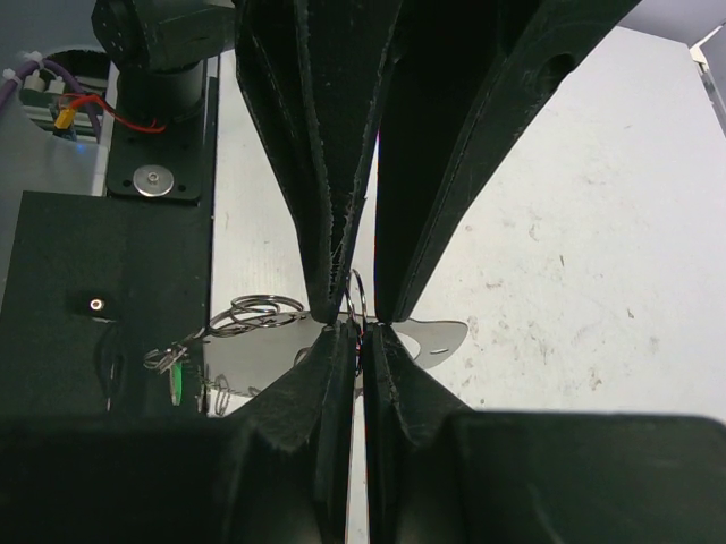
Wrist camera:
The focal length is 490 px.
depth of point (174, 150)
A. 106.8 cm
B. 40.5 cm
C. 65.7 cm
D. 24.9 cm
B

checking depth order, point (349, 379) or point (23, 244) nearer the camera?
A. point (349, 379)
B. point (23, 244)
A

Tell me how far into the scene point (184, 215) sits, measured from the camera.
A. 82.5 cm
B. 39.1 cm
B

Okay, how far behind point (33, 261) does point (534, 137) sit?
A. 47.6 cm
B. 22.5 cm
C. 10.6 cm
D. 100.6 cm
B

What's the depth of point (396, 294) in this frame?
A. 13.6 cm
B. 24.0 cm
A

